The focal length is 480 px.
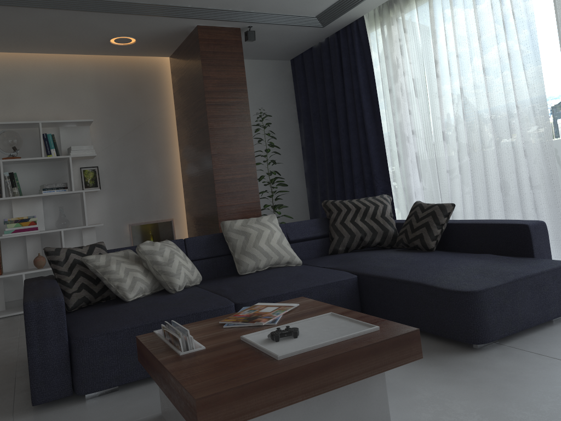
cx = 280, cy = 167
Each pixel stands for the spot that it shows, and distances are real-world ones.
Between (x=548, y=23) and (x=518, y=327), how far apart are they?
225cm

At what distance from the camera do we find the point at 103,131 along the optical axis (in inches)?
209

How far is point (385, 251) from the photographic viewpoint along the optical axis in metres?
3.57

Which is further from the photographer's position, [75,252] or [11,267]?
[11,267]

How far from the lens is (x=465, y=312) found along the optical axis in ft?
7.62

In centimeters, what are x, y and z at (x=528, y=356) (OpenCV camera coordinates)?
(112, 85, 217)

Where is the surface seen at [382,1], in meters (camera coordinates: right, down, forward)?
(0.97, -1.58, 4.63)

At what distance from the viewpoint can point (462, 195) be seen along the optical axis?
4.13m

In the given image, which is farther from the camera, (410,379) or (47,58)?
(47,58)

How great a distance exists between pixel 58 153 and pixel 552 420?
4632 millimetres

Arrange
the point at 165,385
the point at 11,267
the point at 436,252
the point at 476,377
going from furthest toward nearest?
the point at 11,267 > the point at 436,252 > the point at 476,377 > the point at 165,385

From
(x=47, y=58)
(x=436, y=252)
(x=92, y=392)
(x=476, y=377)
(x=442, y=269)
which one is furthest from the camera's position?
(x=47, y=58)

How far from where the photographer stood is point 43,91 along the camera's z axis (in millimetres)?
5062

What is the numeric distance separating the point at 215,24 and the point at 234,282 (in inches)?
106

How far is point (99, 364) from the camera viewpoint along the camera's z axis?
7.43ft

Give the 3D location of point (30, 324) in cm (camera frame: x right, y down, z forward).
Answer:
(-113, 71, 220)

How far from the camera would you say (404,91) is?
467 cm

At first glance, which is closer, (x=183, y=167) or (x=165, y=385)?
(x=165, y=385)

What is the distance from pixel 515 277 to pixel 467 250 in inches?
34.9

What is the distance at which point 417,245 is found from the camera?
3.44m

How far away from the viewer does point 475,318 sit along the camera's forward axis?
2.30 meters

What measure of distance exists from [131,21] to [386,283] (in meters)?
3.22

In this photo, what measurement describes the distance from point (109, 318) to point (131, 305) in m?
0.22
